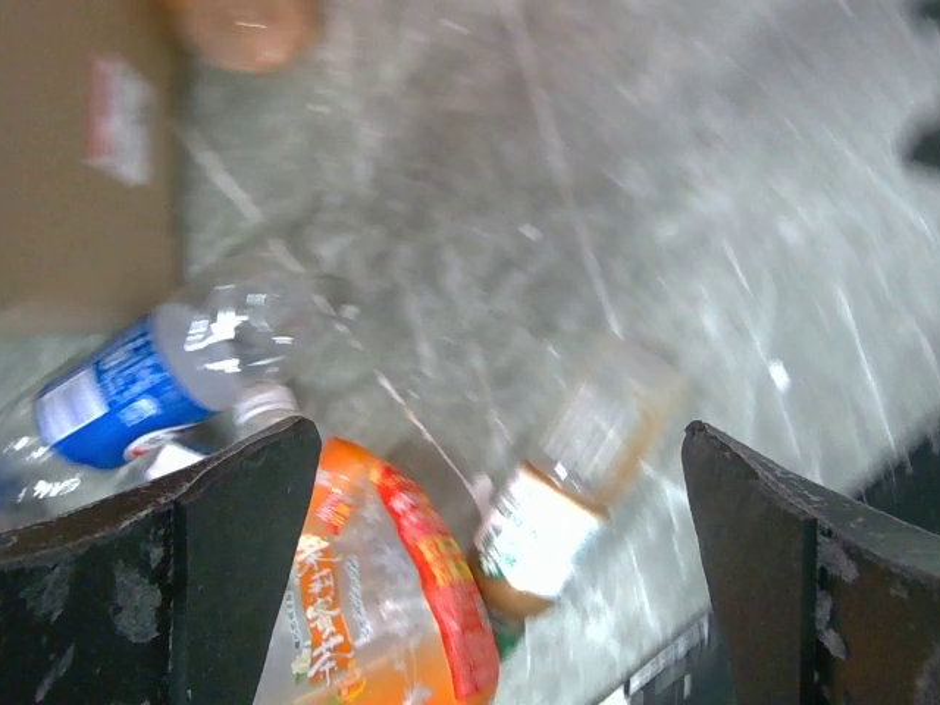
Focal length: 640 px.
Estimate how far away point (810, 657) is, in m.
0.084
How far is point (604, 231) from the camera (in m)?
0.359
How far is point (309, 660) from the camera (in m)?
0.278
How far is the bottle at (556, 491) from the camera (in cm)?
31.1
